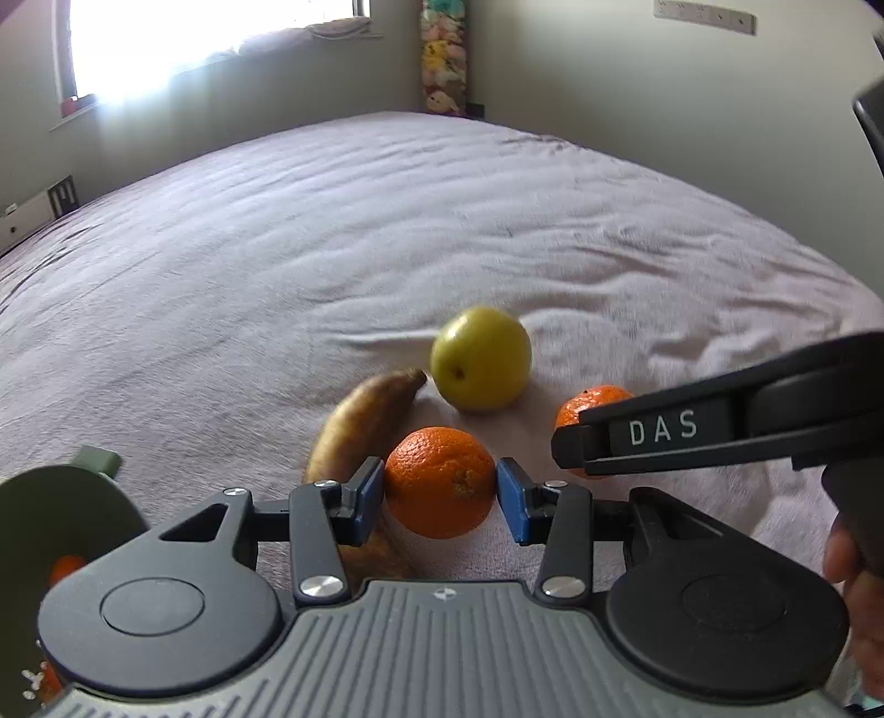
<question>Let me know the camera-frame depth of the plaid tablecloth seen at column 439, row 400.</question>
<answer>plaid tablecloth not found</answer>
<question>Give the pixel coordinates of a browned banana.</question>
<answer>column 362, row 426</answer>
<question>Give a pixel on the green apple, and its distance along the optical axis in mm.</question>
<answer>column 481, row 358, 226 millimetres</answer>
